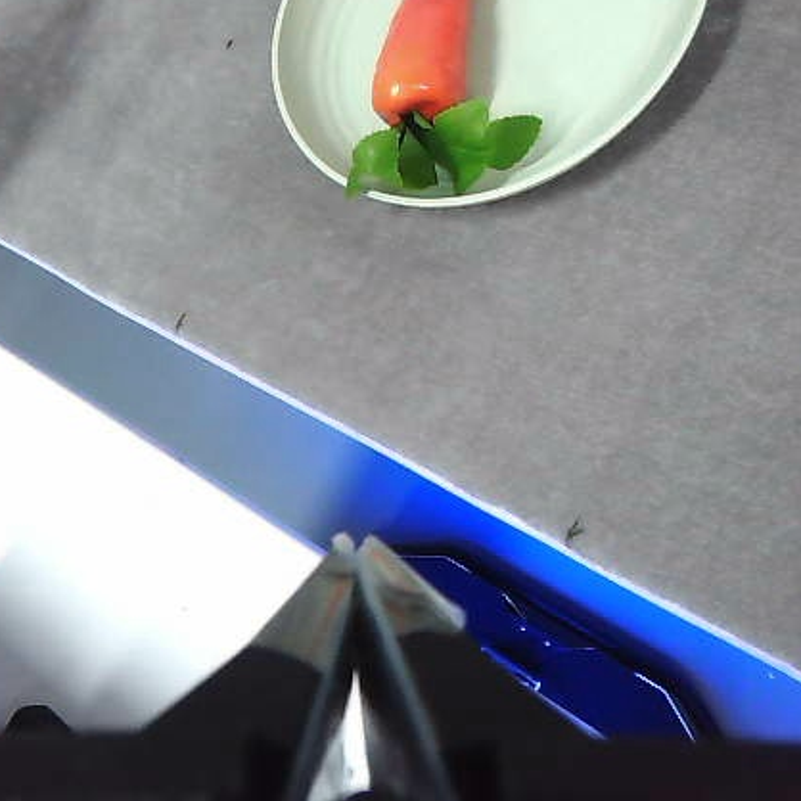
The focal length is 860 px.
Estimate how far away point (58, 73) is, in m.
0.509
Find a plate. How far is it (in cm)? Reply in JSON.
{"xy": [583, 27], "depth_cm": 38.0}
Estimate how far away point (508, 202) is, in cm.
37.5
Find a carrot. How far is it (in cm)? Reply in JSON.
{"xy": [422, 66], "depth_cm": 36.1}
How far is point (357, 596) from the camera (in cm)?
11.3
